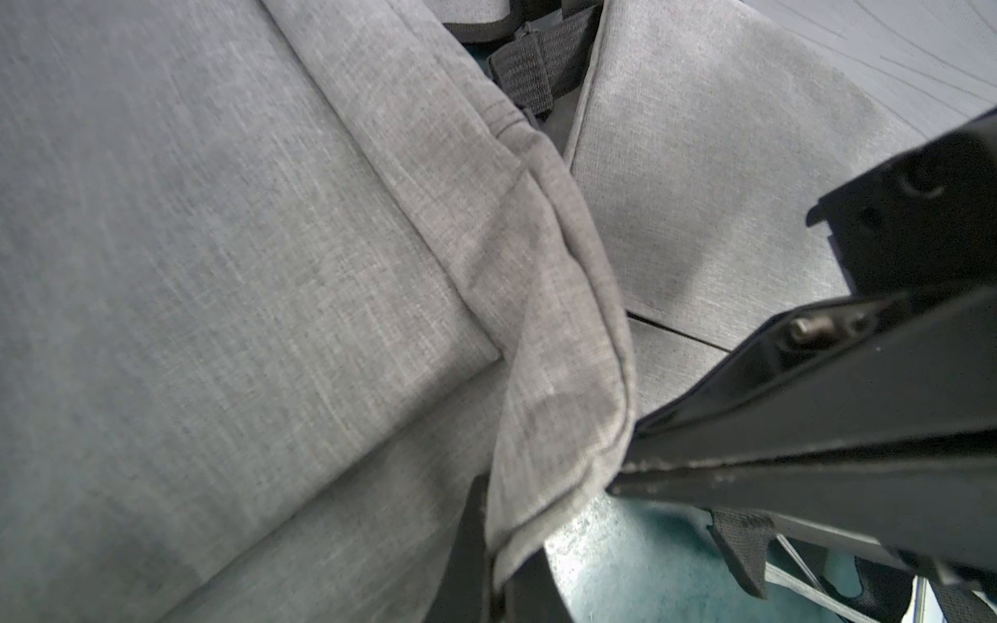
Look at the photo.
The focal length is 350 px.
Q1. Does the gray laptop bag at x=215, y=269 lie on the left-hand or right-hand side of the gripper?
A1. Left.

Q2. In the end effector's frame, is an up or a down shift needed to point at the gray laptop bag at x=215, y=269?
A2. Up.

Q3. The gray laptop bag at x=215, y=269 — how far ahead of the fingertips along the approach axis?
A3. 1.9 centimeters.

